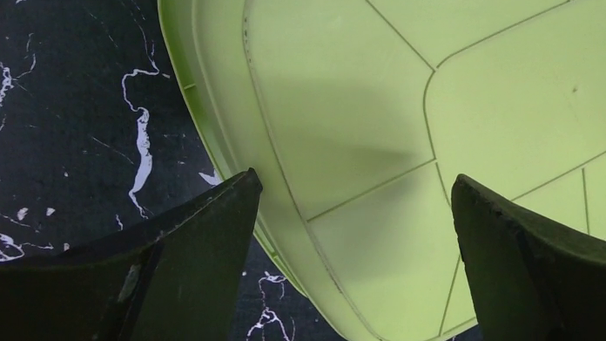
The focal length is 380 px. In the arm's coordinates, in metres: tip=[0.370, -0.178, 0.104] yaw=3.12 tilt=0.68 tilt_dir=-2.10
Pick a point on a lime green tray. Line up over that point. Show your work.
Lime green tray: at (404, 53)
Where the gripper would land: (347, 177)
Error right in the image ~ 0.024 m
Error up in the image ~ 0.049 m
Image right, in the arm's axes = (cos(yaw), sin(yaw)) = (cos(3.12), sin(3.12)) = (-1.000, 0.022)
Image up, in the arm's axes = (-sin(yaw), cos(yaw)) = (-0.022, -1.000)
Move = error right * image right + error up * image up = 0.024 * (-1.000, 0.022) + 0.049 * (-0.022, -1.000) = (-0.025, -0.048) m
Target = tip + move = (0.370, -0.178) + (-0.025, -0.048) = (0.345, -0.226) m
Length of the move = sqrt((-0.025)**2 + (-0.048)**2) = 0.054 m
Lined up before moving (within 0.02 m)? 0.054 >= 0.02, so no
